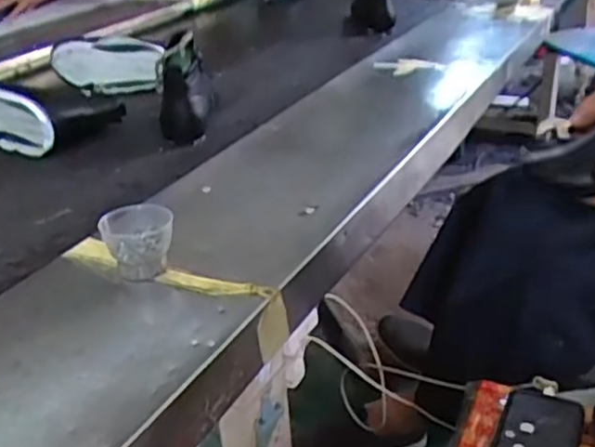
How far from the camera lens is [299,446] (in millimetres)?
1311

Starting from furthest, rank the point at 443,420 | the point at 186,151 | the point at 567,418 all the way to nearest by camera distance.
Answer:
the point at 443,420
the point at 186,151
the point at 567,418

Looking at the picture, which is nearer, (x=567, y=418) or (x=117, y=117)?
(x=567, y=418)

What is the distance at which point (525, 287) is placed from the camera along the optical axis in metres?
1.042

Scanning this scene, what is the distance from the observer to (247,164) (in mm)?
922

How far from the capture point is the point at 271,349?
58.0 centimetres

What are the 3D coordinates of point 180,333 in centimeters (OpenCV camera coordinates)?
(-9.2, 8.6, 54.5)

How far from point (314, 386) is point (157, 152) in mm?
559

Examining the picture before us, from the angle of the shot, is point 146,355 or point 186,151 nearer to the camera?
point 146,355

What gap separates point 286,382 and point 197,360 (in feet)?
1.441

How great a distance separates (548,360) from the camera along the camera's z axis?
39.52 inches

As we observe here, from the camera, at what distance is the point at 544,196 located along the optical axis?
1.074 meters

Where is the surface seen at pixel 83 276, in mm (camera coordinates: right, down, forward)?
(-197, 49, 633)

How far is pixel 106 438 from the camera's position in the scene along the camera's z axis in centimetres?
44.9

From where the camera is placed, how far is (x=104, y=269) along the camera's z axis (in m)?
0.635

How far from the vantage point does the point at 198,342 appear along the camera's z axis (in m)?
0.536

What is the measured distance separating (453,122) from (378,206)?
27.1 centimetres

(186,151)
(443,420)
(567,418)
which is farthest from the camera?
(443,420)

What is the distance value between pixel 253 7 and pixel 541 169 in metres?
1.239

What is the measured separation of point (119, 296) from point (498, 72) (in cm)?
84.6

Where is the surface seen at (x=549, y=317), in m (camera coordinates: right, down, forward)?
(0.357, 0.133, 0.998)

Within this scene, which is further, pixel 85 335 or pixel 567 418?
pixel 567 418

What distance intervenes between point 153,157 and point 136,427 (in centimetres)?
60.3
